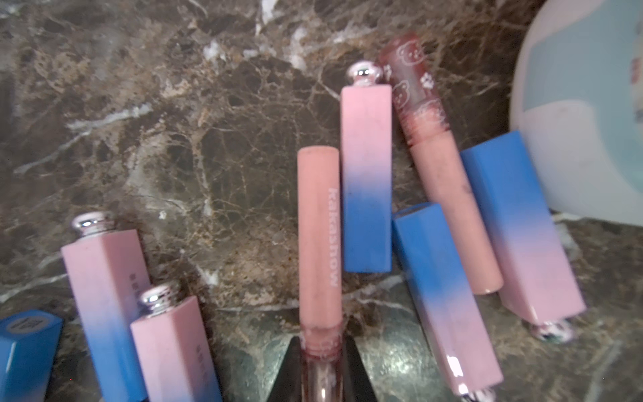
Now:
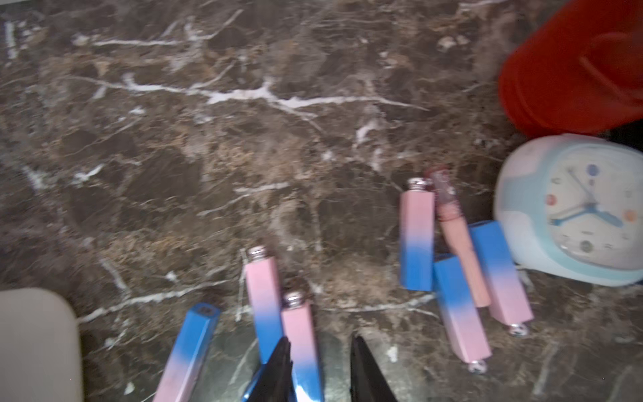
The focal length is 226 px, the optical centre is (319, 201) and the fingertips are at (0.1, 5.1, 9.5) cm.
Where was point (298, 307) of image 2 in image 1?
[161, 313]
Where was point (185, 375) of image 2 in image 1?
out of view
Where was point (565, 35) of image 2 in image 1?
out of view
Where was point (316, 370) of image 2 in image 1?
out of view
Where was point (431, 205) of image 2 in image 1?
[388, 111]
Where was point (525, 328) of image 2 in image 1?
[566, 326]
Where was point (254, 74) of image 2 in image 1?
out of view
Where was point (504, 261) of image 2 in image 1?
[531, 208]
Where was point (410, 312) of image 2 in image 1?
[363, 305]
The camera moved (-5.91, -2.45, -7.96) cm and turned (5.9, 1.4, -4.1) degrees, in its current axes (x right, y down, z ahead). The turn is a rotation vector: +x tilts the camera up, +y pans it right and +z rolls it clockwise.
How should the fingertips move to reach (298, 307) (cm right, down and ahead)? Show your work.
Same point in image 1: (161, 313)
Lens distortion: small
Corrected for the turn = (161, 313) rotated by (-5.9, -1.4, 4.1) degrees = (134, 333)
Disparity in x = 134 - 298 = -164 px
Pixels from centre = 134 - 319 = -185 px
Depth = (focal length * move right - pixels from centre * move ahead) / disparity = (226 * (-5.91) - (-185) * (-7.96)) / (-164) = (-1335.66 - 1472.6) / (-164) = -2808.26 / (-164) = 17.1 cm
Right of the camera ≈ -1.6 cm
Down from the camera ≈ 7.5 cm
From the fingertips = (right, down, depth) - fingertips = (-1.6, 7.5, 17.1) - (0.1, 5.1, 9.5) = (-1.7, 2.4, 7.6) cm
Between the fingers? no
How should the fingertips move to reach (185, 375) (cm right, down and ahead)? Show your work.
Same point in image 1: out of view, so can't triangulate
Estimated depth ≈ 16.7 cm
Right of the camera ≈ -9.9 cm
Down from the camera ≈ 12.0 cm
From the fingertips = (right, down, depth) - fingertips = (-9.9, 12.0, 16.7) - (0.1, 5.1, 9.5) = (-10.0, 6.9, 7.2) cm
Between the fingers? no
